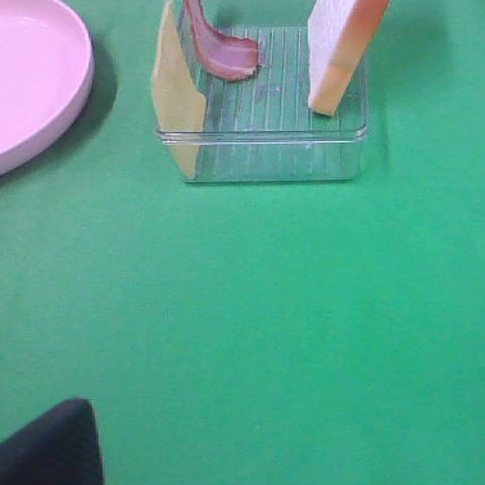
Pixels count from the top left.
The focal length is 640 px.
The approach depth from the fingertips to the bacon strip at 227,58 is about 42.5cm.
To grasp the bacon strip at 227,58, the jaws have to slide left.
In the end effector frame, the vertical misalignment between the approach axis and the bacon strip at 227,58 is 4.5cm up.
